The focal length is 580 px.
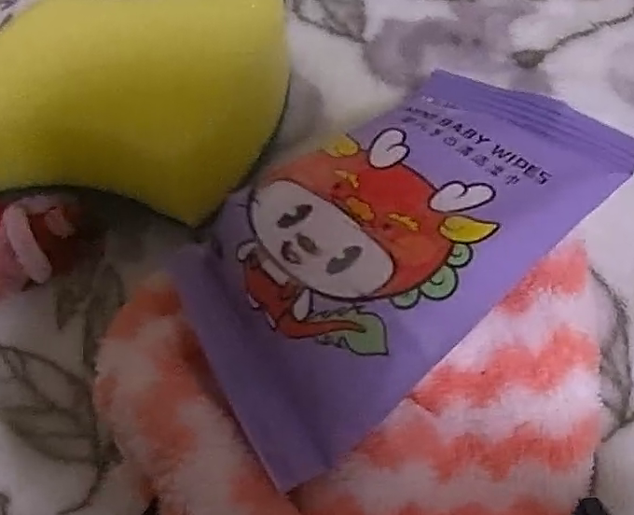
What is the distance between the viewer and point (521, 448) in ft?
0.34

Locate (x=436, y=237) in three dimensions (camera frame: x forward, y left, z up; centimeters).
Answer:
(10.2, -2.2, 0.4)

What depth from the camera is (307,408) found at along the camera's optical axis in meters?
0.09

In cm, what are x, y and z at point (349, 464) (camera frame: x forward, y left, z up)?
(9.8, -0.5, -3.7)

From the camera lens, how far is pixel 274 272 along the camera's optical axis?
10.1 cm

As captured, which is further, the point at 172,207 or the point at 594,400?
the point at 172,207

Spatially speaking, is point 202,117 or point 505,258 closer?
point 505,258

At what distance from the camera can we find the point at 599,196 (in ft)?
0.36

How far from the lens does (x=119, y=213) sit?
0.16 meters

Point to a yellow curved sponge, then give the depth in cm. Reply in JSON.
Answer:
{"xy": [118, 102], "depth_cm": 13.1}

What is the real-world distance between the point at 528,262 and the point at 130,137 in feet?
0.30

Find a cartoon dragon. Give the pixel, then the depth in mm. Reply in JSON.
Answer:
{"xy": [407, 270], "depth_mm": 99}

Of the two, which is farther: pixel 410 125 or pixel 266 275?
pixel 410 125

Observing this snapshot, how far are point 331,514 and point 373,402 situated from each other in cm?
2.3

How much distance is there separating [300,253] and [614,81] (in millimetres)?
113

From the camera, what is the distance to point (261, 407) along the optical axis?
9.4 centimetres

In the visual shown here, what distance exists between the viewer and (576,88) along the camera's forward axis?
149 mm

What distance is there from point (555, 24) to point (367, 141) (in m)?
0.09

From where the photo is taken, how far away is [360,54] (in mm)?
169

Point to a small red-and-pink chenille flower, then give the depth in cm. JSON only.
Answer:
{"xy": [11, 242], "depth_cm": 13.8}
